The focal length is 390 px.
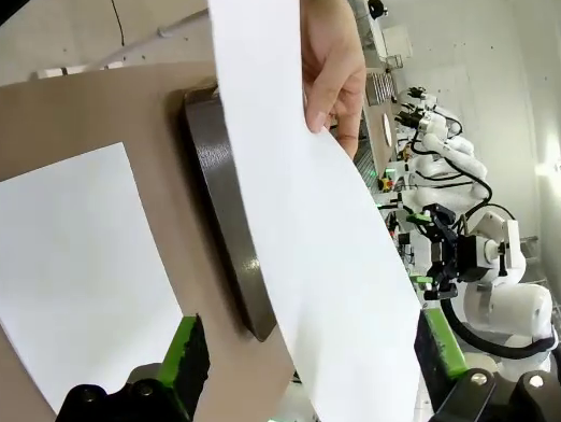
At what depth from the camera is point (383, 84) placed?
2.298 metres

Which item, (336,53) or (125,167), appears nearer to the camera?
(336,53)

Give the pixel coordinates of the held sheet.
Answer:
(320, 237)

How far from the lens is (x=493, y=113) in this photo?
413.3 centimetres

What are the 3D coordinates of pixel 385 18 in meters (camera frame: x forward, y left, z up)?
(4.033, -1.214, 2.232)

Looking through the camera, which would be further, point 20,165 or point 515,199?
point 515,199

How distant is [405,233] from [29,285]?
236.4 centimetres

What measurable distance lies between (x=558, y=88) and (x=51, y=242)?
423.2cm

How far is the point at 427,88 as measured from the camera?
4.257 m

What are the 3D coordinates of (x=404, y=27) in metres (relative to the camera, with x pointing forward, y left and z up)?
(4.012, -1.438, 2.126)

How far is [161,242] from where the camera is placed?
447mm

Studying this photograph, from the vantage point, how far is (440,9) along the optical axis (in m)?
3.808

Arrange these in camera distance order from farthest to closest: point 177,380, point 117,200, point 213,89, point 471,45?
point 471,45
point 213,89
point 117,200
point 177,380

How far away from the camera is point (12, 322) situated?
260mm

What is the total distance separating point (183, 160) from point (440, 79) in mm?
4441

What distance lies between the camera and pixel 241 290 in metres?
0.555

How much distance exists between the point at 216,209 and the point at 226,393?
0.881ft

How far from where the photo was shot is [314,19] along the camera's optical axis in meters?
0.265
